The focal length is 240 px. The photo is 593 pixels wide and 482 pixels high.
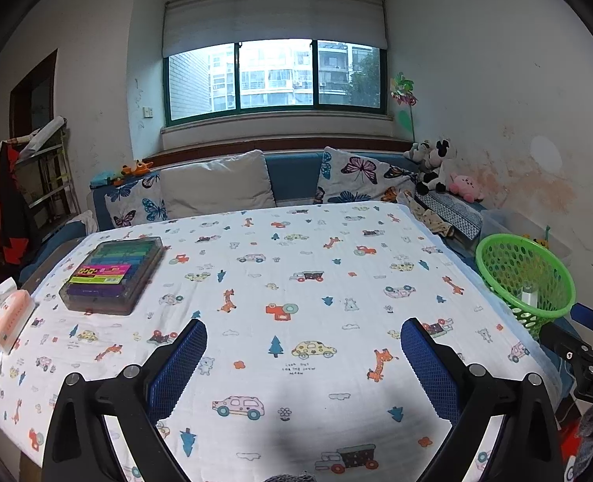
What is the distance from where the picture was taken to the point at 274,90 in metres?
1.82

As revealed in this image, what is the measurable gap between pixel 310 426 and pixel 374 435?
6.3cm

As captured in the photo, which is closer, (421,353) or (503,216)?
(421,353)

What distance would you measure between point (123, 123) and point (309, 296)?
1.66m

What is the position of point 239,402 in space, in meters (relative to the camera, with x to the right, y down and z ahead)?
(-0.059, 0.164, 0.203)

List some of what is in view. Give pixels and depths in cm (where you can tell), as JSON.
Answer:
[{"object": "window", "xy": [275, 78]}, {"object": "grey cushion", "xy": [216, 186], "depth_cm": 115.9}, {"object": "white printed cloth", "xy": [303, 284], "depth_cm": 37.5}]

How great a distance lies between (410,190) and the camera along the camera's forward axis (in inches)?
51.33

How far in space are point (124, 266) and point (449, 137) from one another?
1723mm

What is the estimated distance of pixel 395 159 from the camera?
4.532 feet

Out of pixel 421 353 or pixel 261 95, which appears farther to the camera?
pixel 261 95

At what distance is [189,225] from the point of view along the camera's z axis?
60.0 cm

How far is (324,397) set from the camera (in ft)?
0.69

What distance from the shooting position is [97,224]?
1241 mm

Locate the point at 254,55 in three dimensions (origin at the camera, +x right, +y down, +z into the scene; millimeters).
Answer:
(-379, -1641, 1642)

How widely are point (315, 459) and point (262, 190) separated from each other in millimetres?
1208

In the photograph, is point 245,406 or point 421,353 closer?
point 421,353

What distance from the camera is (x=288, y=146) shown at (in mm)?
1543

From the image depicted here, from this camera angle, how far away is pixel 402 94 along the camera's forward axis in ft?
4.18
